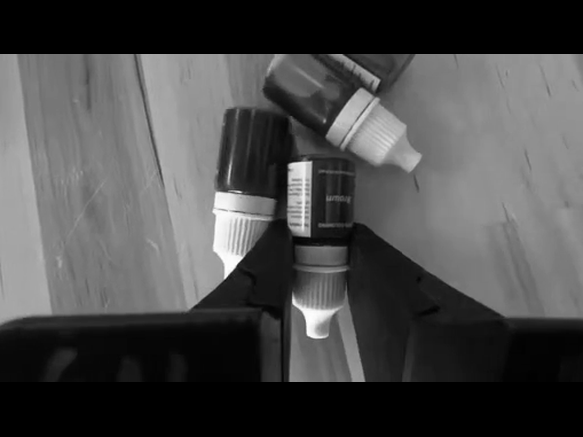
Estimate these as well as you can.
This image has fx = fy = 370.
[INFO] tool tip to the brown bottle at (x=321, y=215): 2.3 centimeters
